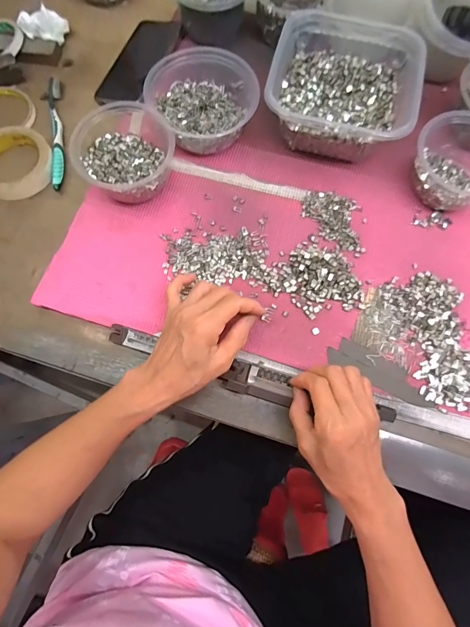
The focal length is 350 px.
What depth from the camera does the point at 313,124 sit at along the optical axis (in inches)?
16.36

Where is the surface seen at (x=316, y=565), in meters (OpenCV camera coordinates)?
(0.117, 0.364, 0.503)

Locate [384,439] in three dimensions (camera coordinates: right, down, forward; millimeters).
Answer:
(157, 133, 367)

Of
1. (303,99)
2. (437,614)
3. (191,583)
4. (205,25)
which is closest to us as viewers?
(437,614)

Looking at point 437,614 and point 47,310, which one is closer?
point 437,614

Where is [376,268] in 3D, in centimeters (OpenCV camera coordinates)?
(16.9, -5.4, 41.7)

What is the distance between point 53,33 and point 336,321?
0.57m

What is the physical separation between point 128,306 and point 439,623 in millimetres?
401

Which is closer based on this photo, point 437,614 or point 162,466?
point 437,614

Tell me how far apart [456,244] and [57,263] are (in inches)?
18.97

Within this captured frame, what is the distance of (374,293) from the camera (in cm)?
40.7

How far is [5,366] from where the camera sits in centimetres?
92.2

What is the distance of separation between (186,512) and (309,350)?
342 mm

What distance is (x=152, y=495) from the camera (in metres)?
0.53

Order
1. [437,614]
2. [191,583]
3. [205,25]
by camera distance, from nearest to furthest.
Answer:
[437,614], [191,583], [205,25]

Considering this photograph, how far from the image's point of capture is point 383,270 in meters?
0.42

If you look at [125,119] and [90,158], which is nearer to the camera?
[90,158]

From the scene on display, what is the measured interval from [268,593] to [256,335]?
386 mm

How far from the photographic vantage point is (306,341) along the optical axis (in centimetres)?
39.1

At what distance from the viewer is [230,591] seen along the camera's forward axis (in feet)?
1.32

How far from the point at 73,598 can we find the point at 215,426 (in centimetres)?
28.6

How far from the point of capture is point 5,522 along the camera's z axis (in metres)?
0.29

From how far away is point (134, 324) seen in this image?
393mm
